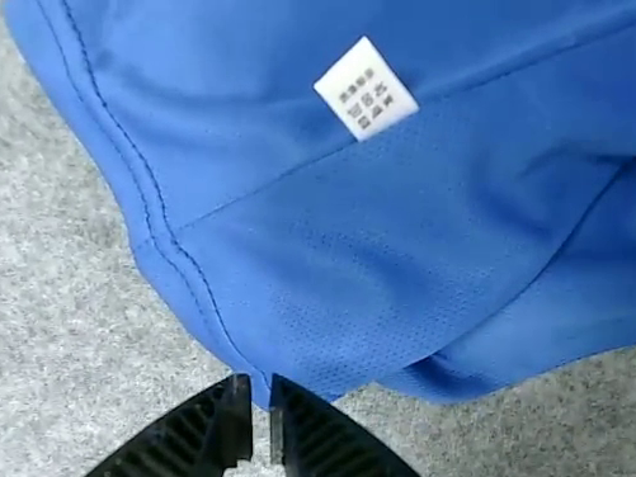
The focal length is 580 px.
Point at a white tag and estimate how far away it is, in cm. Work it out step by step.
Position in the image: (361, 89)
Edges: (339, 61), (389, 125)
Size in the image = sqrt((389 - 339)^2 + (125 - 61)^2) = 81 px
Actual size: about 2.1 cm
Distance = focal length * actual size / size in the image = 580 * 2.1 / 81 = 15.0 cm
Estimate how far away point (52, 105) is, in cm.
16.0
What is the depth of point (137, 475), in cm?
9.7
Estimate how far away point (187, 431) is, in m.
0.110
